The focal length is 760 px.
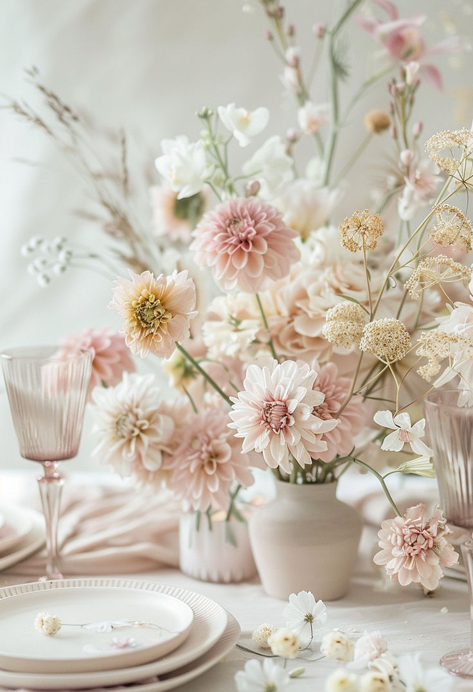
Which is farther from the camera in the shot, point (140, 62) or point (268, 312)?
point (140, 62)

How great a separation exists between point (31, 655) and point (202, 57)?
3.75ft

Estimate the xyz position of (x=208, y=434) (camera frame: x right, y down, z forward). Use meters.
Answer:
(-0.03, 0.09, 0.81)

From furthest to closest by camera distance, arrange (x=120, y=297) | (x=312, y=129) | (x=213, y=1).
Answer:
(x=213, y=1) → (x=312, y=129) → (x=120, y=297)

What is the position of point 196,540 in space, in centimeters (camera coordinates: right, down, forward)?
(-5, 23, 90)

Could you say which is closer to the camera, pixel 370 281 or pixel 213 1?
pixel 370 281

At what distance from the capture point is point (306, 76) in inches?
53.8

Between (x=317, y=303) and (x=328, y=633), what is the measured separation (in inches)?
12.4

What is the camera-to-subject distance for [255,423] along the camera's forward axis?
60 centimetres

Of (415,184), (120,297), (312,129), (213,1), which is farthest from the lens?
(213,1)

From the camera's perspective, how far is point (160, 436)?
0.82 m

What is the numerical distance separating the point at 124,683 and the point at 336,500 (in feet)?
1.08

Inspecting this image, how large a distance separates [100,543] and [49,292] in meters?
0.71

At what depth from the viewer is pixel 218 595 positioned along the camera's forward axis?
851mm

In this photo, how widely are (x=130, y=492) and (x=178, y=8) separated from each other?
0.89 meters

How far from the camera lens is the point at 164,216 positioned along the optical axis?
1.03 meters

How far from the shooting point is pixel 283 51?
4.50 feet

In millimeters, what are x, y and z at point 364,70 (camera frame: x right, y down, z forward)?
(229, -491, 1358)

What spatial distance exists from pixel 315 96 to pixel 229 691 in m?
1.07

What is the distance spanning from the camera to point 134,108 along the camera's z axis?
1.45m

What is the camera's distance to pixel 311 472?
817mm

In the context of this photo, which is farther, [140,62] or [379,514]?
[140,62]

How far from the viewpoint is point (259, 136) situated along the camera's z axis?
1.41 m
